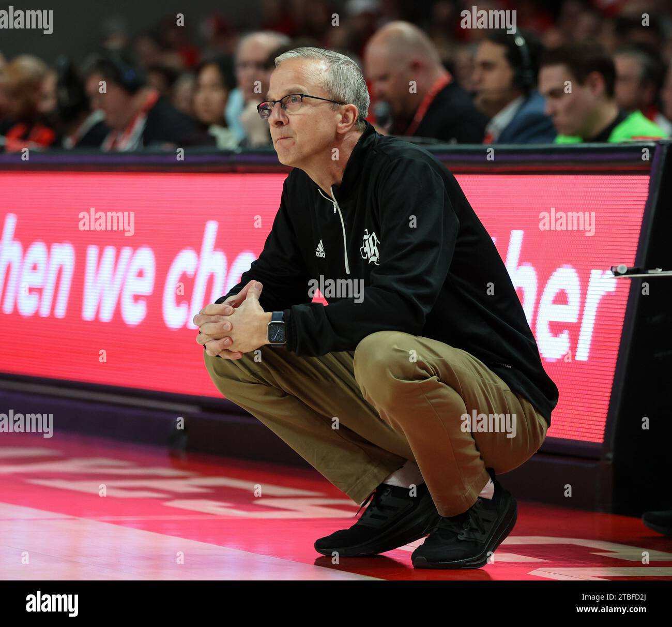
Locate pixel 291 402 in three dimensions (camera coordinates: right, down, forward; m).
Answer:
(-0.13, 0.27, 6.98)

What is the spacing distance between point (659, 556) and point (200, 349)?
3.76 m

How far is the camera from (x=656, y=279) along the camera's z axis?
27.9ft

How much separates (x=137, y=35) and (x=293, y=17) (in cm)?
302

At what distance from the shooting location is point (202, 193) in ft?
35.8

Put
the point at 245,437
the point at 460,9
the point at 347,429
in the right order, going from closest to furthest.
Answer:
1. the point at 347,429
2. the point at 245,437
3. the point at 460,9

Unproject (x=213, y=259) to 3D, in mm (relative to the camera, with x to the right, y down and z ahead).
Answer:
(-565, -246, 10641)

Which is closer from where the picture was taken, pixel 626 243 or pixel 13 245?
pixel 626 243

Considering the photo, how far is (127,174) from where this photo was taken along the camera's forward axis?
11461mm

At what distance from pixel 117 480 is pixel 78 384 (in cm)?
229

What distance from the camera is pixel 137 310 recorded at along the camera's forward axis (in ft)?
36.7

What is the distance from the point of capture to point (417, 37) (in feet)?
45.0

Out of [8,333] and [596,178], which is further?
[8,333]

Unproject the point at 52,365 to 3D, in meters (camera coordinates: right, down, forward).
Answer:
(-1.45, 0.27, 11.84)

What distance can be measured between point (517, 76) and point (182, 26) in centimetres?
1733

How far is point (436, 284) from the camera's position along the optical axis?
621 centimetres

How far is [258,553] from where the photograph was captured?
684cm

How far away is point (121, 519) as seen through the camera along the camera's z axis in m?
7.84

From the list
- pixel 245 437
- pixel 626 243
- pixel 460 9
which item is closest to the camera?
pixel 626 243

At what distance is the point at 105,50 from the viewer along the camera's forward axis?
698 inches

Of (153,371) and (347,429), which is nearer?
(347,429)

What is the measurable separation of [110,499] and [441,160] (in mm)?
2050

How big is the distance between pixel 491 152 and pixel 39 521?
265cm
